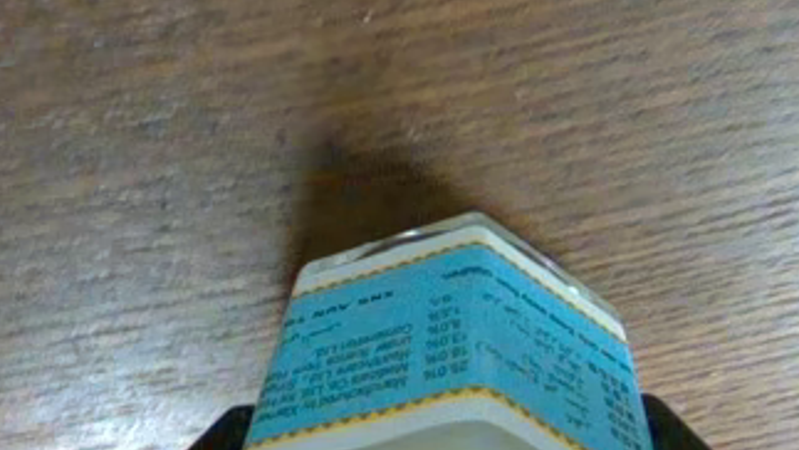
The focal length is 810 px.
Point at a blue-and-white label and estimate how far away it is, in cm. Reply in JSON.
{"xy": [436, 330], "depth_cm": 7.9}
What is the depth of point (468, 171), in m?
0.10
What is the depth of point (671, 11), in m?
0.10
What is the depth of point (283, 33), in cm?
9.5
